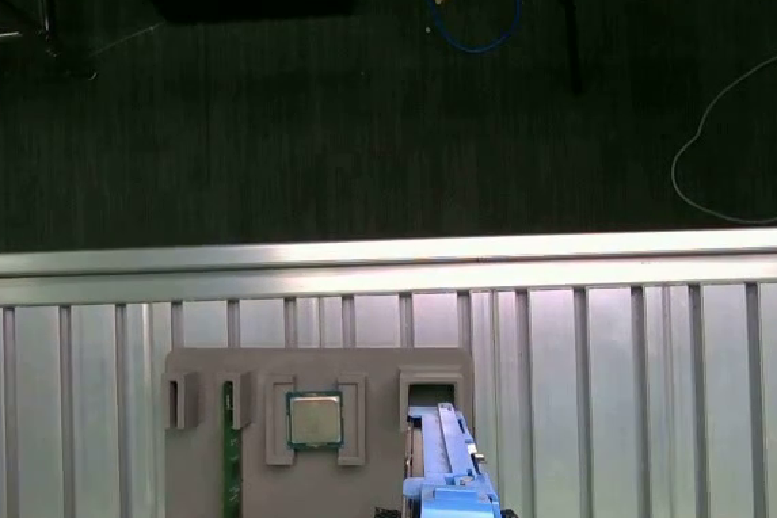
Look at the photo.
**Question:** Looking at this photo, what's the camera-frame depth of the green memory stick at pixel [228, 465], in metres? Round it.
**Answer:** It's 0.34m away.

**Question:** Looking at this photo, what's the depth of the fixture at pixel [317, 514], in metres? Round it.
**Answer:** It's 0.36m away.

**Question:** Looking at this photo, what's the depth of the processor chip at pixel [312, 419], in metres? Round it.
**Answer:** It's 0.35m away.

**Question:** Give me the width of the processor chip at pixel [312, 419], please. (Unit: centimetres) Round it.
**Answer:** Somewhere near 4cm.

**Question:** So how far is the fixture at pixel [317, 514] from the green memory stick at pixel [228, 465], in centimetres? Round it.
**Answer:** About 7cm apart.

